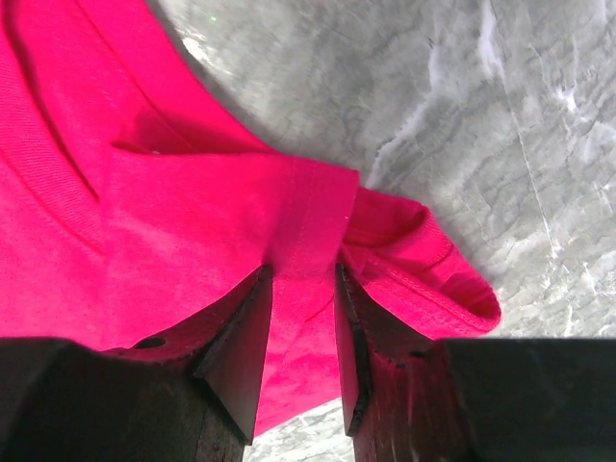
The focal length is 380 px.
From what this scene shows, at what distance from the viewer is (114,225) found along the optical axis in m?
0.134

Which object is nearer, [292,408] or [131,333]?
[131,333]

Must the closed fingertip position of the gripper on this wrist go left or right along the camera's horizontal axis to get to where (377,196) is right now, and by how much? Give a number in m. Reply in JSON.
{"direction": "right", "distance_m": 0.028}

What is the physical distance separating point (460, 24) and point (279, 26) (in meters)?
0.051

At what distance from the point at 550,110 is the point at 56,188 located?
16.6 centimetres

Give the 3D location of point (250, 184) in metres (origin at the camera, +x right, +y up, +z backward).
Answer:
(-0.022, 0.015, -0.129)

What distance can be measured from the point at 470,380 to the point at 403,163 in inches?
4.23

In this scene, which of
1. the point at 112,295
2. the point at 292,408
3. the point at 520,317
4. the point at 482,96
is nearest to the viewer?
the point at 482,96

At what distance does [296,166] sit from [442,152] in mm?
50

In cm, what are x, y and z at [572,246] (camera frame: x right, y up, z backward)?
(10.6, -0.7, -15.5)

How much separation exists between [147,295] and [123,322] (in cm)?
2.3

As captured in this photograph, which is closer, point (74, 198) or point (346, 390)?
point (346, 390)

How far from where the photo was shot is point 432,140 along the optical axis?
0.414 feet

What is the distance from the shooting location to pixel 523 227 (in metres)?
0.149

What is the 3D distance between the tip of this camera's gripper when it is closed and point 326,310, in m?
0.024

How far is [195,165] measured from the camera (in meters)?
0.124

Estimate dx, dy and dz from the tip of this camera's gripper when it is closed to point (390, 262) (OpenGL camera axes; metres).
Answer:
(0.034, 0.006, 0.002)

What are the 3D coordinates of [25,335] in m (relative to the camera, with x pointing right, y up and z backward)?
(-0.140, -0.051, -0.181)

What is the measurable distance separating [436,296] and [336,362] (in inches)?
2.63

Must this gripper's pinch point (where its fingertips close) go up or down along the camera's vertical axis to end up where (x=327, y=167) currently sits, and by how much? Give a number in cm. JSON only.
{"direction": "up", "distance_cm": 3.9}

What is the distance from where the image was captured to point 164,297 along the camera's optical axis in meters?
0.159

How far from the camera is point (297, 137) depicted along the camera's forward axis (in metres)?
0.125

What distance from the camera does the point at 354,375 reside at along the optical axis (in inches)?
3.13

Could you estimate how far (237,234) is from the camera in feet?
0.456

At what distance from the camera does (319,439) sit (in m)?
0.259

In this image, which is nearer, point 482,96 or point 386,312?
point 386,312

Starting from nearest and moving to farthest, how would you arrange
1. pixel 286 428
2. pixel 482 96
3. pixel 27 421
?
1. pixel 27 421
2. pixel 482 96
3. pixel 286 428
